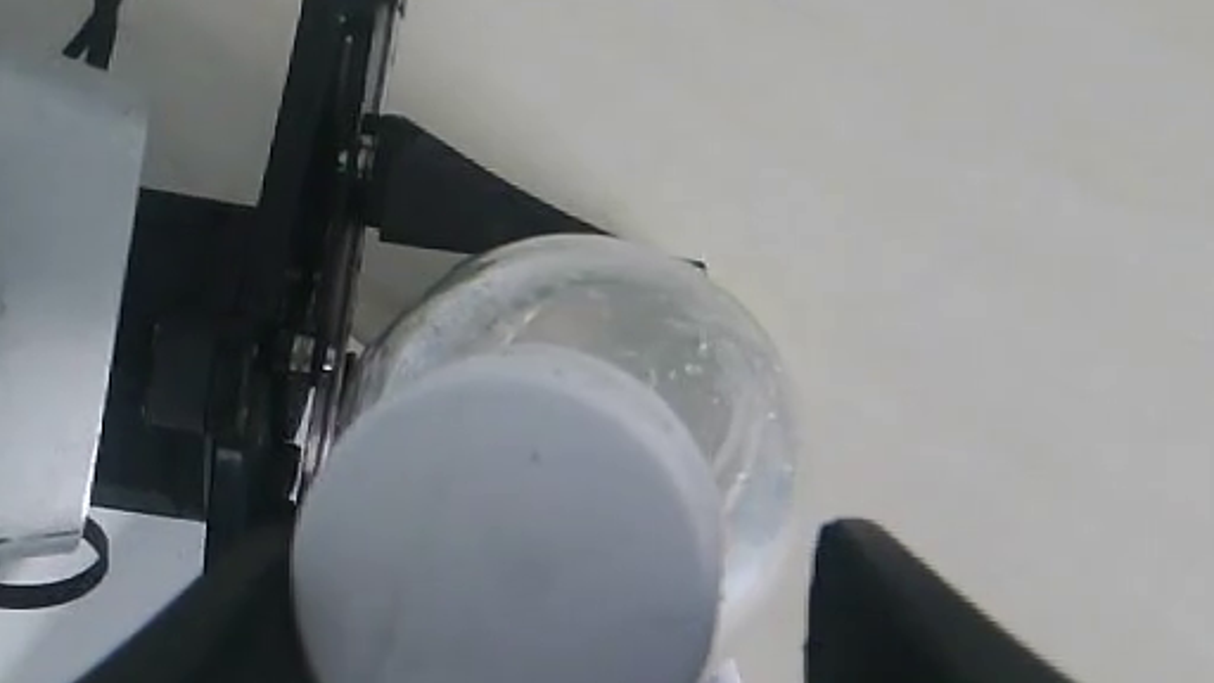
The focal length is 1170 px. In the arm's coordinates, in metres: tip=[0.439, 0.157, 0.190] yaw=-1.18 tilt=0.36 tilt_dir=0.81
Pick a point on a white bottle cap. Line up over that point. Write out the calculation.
White bottle cap: at (515, 579)
Spot straight below the gripper: (572, 610)
Error right in the picture ≈ -0.003 m
Error up in the picture ≈ 0.008 m
Picture right, in the arm's axes = (cos(yaw), sin(yaw)) = (cos(-1.18), sin(-1.18)) = (0.381, -0.925)
Picture up, in the arm's axes = (-sin(yaw), cos(yaw)) = (0.925, 0.381)
Move = error right * picture right + error up * picture up = -0.003 * (0.381, -0.925) + 0.008 * (0.925, 0.381) = (0.006, 0.006) m
Target = tip + move = (0.439, 0.157) + (0.006, 0.006) = (0.445, 0.163) m
Length of the move = sqrt(0.006^2 + 0.006^2) = 0.008 m
Lined up before the move (within 0.02 m)? 0.008 < 0.02, so yes
